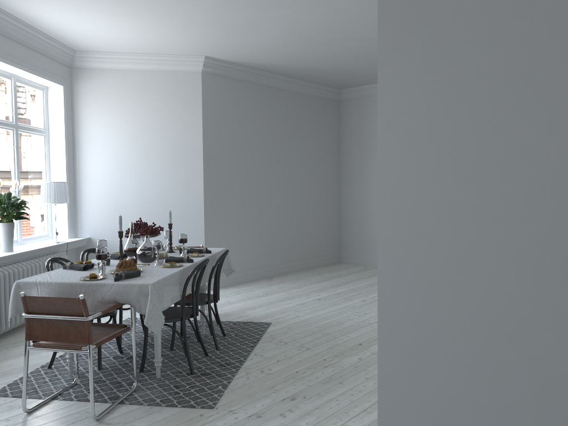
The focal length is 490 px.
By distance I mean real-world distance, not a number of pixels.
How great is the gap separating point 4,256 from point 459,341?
4.87 metres

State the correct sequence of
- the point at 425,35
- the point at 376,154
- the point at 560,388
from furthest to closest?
the point at 376,154 > the point at 425,35 > the point at 560,388

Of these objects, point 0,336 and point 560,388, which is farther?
point 0,336

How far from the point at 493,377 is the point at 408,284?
1.13ft

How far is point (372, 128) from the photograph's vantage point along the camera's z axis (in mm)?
9090

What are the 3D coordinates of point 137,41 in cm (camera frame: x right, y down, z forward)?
(-184, -215, 616)

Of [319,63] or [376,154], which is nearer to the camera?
[319,63]

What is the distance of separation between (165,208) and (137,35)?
2342mm

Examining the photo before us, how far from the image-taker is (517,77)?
1.30m

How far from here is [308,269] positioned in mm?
8929

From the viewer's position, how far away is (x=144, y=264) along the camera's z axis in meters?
4.20

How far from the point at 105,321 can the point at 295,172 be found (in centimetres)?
425

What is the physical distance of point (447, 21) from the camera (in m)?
1.41

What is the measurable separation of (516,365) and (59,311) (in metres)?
2.80

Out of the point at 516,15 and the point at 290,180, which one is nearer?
the point at 516,15

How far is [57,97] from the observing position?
258 inches

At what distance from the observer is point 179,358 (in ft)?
14.2

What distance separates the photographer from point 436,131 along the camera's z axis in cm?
145

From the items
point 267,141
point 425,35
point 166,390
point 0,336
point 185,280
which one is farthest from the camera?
point 267,141

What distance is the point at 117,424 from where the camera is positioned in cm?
314

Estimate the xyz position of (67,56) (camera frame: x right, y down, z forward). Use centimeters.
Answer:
(-285, -206, 648)

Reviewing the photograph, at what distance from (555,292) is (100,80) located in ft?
22.0

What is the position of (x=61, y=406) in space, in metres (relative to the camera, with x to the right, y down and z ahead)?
(-1.54, 1.34, 3.40)
